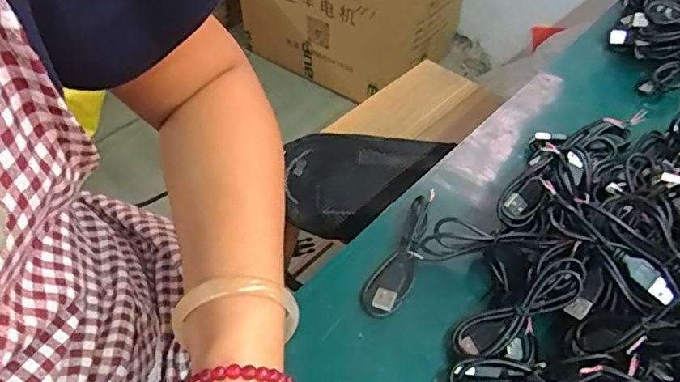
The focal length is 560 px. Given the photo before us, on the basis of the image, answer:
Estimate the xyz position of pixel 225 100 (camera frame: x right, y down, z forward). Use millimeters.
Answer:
(-72, -57, 350)

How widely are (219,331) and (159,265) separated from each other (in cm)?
21.1

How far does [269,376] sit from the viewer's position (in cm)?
23.3

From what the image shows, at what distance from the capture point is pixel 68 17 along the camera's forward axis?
0.258m

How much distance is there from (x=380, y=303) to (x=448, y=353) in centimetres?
5.0

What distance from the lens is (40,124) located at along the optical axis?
0.238 m

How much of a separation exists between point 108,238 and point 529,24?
1358 mm

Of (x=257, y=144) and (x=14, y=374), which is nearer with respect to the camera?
(x=14, y=374)

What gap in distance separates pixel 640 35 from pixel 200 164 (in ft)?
1.420

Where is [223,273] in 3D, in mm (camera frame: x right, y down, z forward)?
(-57, 40, 271)

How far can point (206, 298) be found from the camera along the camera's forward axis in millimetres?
269

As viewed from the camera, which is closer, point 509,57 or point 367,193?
point 367,193

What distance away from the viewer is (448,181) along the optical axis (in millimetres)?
421

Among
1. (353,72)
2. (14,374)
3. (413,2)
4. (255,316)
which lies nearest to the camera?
(255,316)

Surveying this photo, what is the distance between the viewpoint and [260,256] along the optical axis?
283 millimetres

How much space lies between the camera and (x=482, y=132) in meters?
0.462

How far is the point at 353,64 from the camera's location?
1.491 meters

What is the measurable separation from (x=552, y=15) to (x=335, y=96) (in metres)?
0.602

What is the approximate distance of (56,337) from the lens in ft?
0.975

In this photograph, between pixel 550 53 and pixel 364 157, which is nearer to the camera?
pixel 364 157

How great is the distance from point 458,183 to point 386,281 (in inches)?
4.52

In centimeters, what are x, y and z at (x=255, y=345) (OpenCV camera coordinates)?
(-3.7, 6.7, 24.2)

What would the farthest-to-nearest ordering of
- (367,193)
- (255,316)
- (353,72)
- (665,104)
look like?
(353,72)
(367,193)
(665,104)
(255,316)
